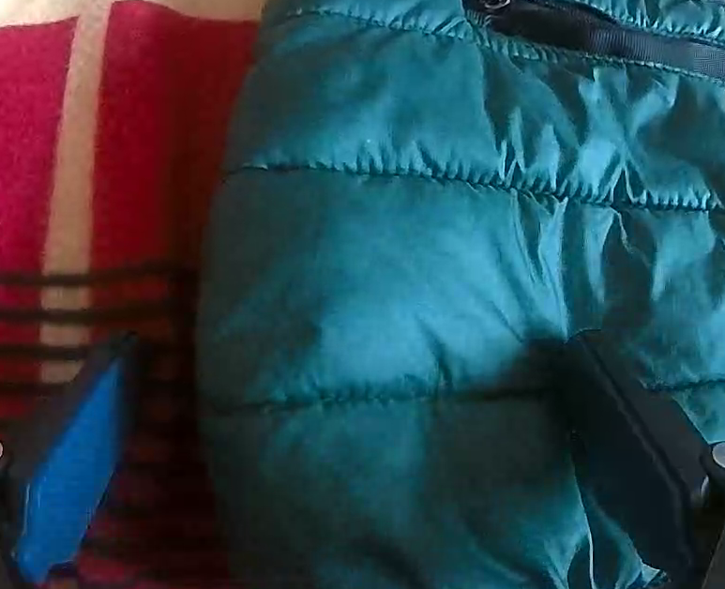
**How far apart, point to point, are point (x=424, y=492) and the green quilted jacket seen at (x=551, y=159) in cm?**
7.2 centimetres

**How far apart, point to point, are point (x=135, y=102) and point (x=351, y=159) in cm?**
6.7 centimetres

**How far apart, point to point, are point (x=680, y=10) and point (x=585, y=257) in cm?**
10.7 centimetres

